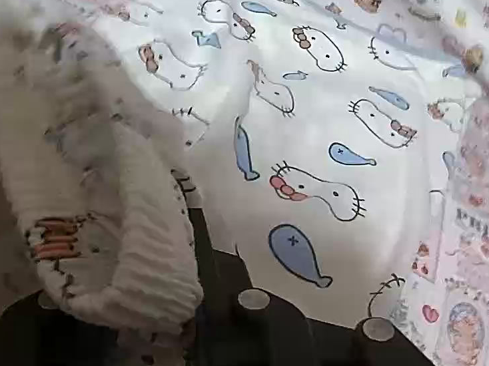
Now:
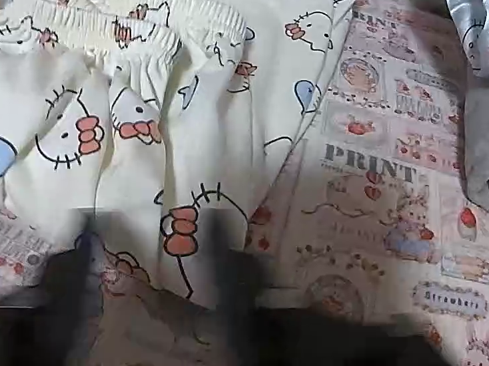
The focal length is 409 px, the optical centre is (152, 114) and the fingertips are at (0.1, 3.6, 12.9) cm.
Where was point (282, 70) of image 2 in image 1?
[433, 139]
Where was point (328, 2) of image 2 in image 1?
[461, 95]
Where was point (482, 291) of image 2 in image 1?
out of view
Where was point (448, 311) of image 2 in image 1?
out of view
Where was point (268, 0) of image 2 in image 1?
[415, 80]
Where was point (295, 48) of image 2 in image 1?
[437, 125]
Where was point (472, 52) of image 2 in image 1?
out of view
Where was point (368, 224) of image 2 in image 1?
[484, 272]
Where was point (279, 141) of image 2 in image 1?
[436, 192]
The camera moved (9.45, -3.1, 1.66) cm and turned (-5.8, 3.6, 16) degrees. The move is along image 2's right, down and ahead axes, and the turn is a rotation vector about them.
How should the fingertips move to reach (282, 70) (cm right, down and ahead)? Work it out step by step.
Match in image 1: (433, 139)
Lens distortion: too large to triangulate
Depth by eye ≈ 21.6 cm
Right of the camera ≈ 7.2 cm
Down from the camera ≈ -2.5 cm
Offset = (right, down, depth) - fingertips = (7.2, -2.5, 21.6) - (0.1, 3.6, 12.9) = (7.1, -6.1, 8.7) cm
Would closing now pinch that exact spot? no
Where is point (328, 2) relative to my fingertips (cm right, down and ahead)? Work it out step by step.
Match in image 1: (461, 95)
Lens distortion: too large to triangulate
Depth by eye ≈ 25.0 cm
Right of the camera ≈ 11.9 cm
Down from the camera ≈ -7.5 cm
Offset = (right, down, depth) - fingertips = (11.9, -7.5, 25.0) - (0.1, 3.6, 12.9) = (11.8, -11.1, 12.1) cm
Would closing now pinch that exact spot? no
